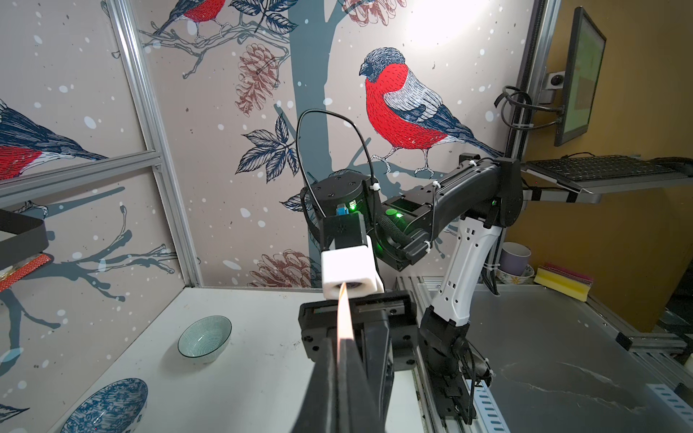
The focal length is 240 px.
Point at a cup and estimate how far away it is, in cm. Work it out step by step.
Pixel: (516, 253)
Opposite edges: (508, 273), (518, 244)
Apparent size = sqrt((518 - 508)^2 + (273 - 244)^2) = 31 px
True size ≈ 10.3 cm
Distance = focal length * true size / apparent size = 240 * 10.3 / 31 = 79.7 cm
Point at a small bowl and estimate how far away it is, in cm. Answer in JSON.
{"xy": [203, 341], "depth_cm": 60.0}
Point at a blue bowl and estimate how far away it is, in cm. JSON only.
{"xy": [109, 412], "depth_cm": 46.4}
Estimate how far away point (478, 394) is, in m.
0.50
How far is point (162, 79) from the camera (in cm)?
66.3
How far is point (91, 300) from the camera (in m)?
0.58
